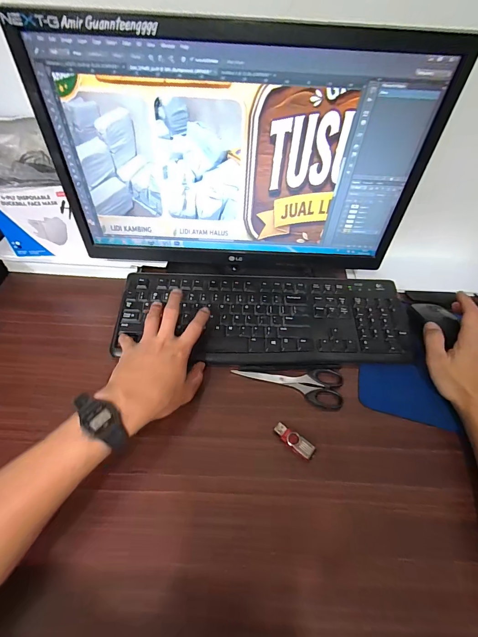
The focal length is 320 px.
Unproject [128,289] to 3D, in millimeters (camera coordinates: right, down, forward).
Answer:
(-173, -45, 500)

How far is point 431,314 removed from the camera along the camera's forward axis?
1.635 feet

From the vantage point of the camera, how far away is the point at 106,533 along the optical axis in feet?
1.088

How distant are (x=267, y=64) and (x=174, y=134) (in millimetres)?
116

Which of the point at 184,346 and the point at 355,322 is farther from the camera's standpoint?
the point at 355,322

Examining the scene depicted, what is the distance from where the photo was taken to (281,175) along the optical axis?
0.384 metres

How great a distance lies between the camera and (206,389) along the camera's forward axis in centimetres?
42.2

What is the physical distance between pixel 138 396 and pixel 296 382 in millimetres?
216

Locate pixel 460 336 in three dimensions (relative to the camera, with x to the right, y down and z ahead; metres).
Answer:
(0.295, 0.025, 0.425)

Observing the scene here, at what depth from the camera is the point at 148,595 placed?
0.315 meters

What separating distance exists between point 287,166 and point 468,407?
0.368 metres

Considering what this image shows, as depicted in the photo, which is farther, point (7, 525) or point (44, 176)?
point (44, 176)

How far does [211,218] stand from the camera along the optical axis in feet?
1.405

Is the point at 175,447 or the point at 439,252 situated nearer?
the point at 175,447

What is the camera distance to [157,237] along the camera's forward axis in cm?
45.3

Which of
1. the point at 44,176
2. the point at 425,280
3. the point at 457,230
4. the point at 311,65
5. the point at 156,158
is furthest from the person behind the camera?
the point at 425,280

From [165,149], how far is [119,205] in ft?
0.330

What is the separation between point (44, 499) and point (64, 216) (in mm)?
370

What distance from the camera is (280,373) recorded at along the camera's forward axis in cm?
45.4

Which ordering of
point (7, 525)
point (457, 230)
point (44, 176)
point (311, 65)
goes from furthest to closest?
point (457, 230)
point (44, 176)
point (311, 65)
point (7, 525)

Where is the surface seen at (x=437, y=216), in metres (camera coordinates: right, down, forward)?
(0.375, -0.194, 0.602)

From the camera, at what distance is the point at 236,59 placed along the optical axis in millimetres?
302

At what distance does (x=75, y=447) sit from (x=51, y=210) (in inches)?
13.29
